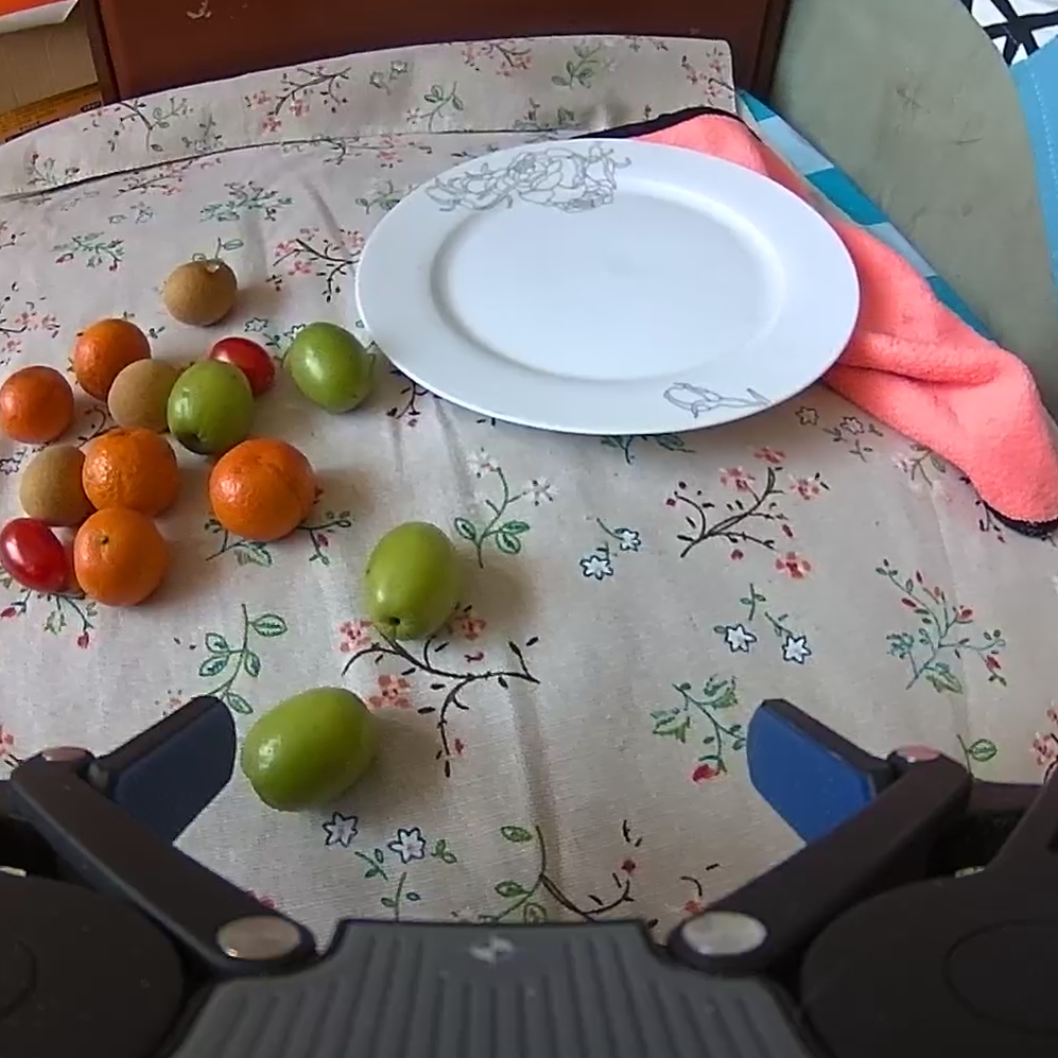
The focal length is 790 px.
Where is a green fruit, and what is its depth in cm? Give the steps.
Location: (309, 746)
Edges: (281, 703), (340, 795)
Size in pixels = sqrt((340 - 281)**2 + (795 - 703)**2) = 109 px
Actual size ~ 2.7 cm
Depth = focal length * actual size / size in pixels = 790 * 2.7 / 109 = 19.6 cm
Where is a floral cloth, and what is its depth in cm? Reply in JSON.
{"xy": [662, 584], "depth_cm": 23.6}
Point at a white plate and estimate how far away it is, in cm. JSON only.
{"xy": [568, 287], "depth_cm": 31.1}
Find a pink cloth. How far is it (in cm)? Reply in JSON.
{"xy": [916, 368], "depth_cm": 26.9}
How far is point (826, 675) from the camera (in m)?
0.220
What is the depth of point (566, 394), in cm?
26.4
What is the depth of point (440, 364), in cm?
27.5
